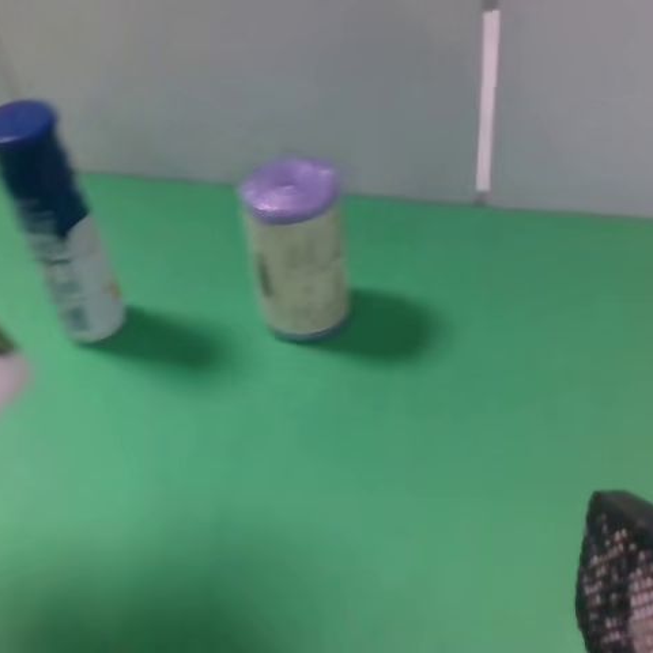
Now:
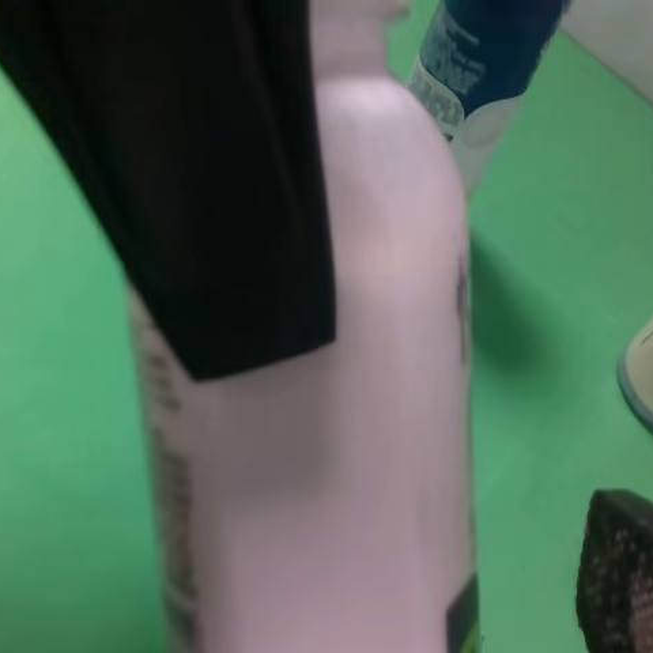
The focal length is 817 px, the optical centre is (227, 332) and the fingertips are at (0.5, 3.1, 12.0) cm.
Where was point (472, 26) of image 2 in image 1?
[27, 195]
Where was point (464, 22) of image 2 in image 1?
[22, 196]
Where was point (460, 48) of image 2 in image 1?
[31, 210]
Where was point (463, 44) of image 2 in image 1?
[31, 207]
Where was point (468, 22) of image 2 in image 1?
[23, 195]
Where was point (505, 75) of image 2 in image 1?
[67, 208]
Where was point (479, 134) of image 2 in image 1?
[84, 247]
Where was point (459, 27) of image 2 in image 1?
[22, 201]
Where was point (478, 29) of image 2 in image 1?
[31, 194]
